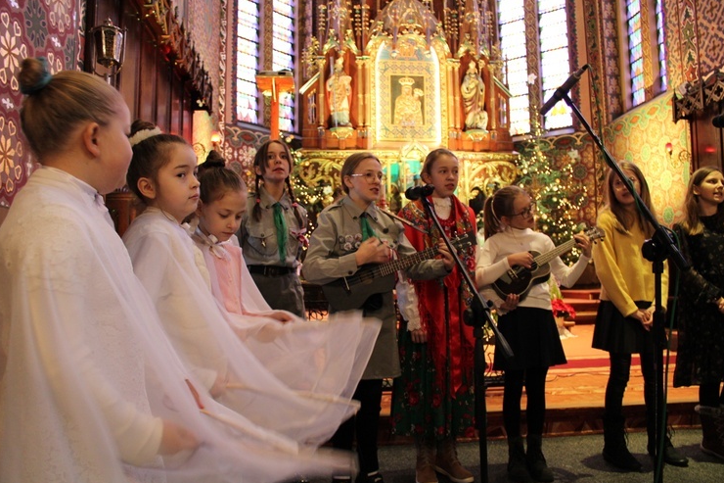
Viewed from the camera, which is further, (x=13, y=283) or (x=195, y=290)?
(x=195, y=290)

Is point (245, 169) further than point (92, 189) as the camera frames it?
Yes

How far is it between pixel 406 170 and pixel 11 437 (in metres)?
9.87

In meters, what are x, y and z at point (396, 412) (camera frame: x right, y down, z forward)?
(0.17, 0.82, 2.70)

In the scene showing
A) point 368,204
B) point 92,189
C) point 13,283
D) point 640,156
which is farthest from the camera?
point 640,156

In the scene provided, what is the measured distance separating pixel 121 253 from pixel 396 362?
1586 mm

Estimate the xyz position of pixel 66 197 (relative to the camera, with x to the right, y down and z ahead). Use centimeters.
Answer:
(-55, -8, 104)

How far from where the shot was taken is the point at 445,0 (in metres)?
11.9

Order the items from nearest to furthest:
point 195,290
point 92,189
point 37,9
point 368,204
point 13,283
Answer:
point 13,283, point 92,189, point 195,290, point 37,9, point 368,204

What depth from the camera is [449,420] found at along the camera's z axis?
8.72ft

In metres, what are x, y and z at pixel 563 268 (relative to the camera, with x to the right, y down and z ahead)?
(1.06, 0.14, 2.97)

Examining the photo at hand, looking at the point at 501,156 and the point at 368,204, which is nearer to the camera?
the point at 368,204

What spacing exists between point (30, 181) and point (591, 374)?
14.4ft

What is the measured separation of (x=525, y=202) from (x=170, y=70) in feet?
12.1

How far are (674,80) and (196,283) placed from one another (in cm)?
898

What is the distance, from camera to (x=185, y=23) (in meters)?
6.23

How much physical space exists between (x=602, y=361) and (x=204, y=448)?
485cm

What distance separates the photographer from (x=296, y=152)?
10.3m

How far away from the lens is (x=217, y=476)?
101 cm

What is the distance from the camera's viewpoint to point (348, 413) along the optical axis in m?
1.42

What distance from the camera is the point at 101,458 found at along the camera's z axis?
3.03 feet

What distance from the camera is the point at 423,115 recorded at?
11.1 m

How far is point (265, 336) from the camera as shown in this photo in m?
1.72
